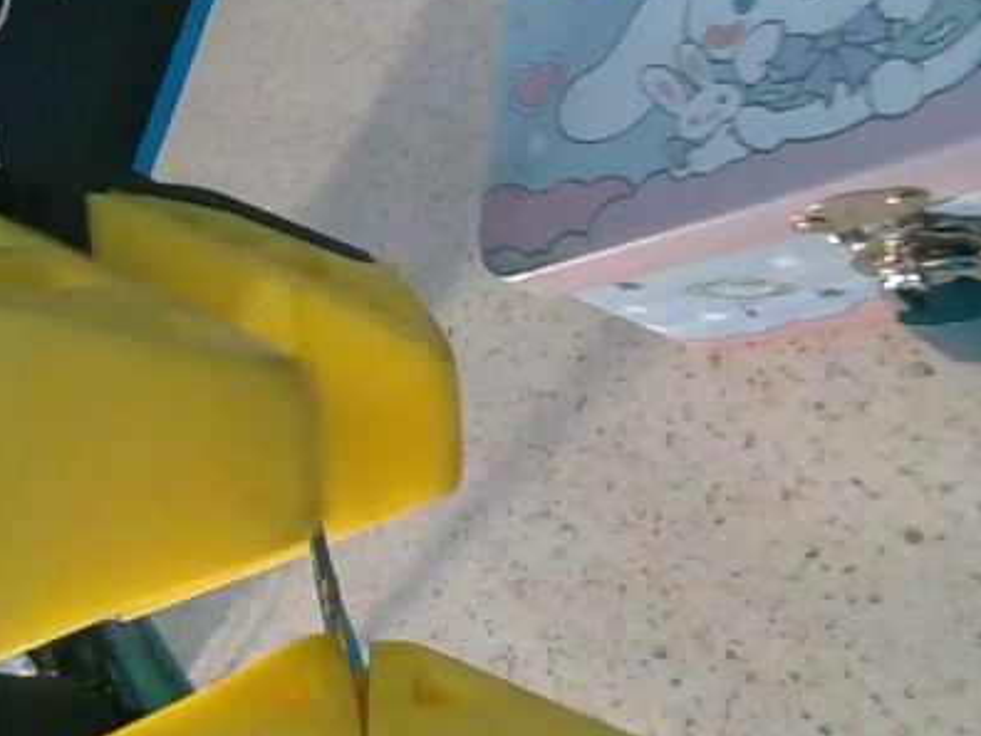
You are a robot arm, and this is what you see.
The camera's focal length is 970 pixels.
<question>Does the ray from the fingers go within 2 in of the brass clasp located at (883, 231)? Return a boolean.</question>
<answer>False</answer>
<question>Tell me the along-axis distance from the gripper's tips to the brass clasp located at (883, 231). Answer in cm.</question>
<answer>Roughly 9.5 cm.</answer>
